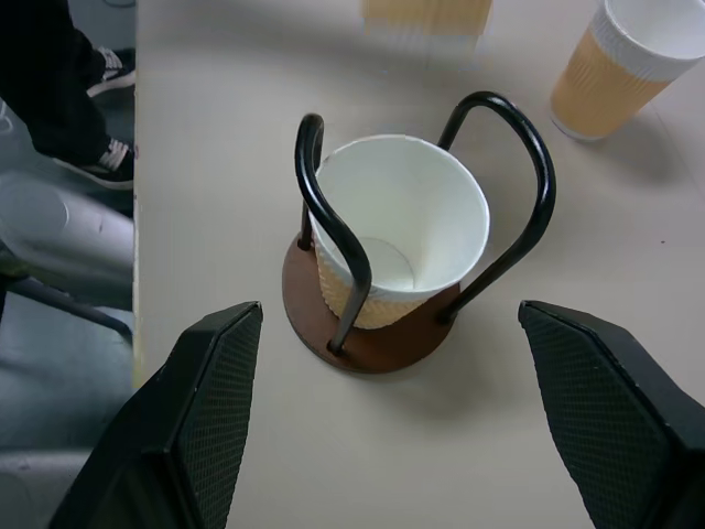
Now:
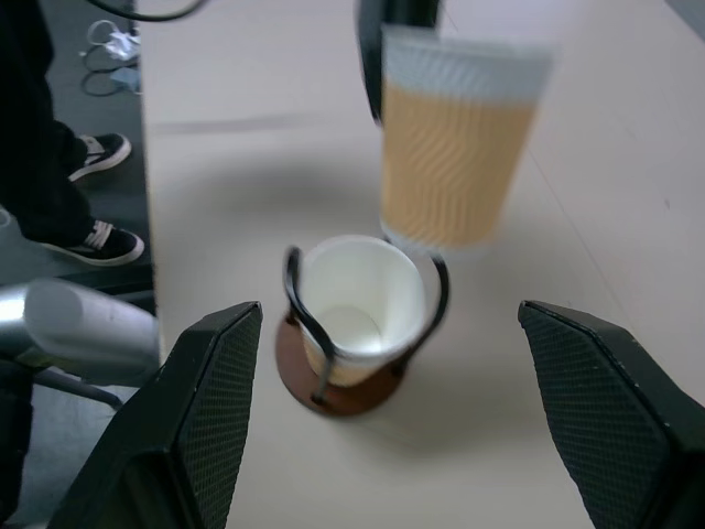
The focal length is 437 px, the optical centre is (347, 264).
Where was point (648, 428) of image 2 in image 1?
on the gripper
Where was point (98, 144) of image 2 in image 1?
[116, 59]
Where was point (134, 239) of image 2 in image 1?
hidden
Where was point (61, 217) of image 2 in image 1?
[73, 132]
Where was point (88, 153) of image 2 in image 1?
[106, 67]
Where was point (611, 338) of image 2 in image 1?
on the gripper
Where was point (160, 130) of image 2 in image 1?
out of view
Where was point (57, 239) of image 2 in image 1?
[70, 156]
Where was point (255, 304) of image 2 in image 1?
on the gripper
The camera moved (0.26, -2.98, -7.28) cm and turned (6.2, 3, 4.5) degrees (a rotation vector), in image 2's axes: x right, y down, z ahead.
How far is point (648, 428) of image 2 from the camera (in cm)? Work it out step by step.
Match in image 1: it moves with the camera, so can't triangulate
Estimated depth ~ 6.2 cm
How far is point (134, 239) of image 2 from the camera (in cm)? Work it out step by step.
Match in image 1: hidden, so can't triangulate
Estimated depth ~ 115.0 cm
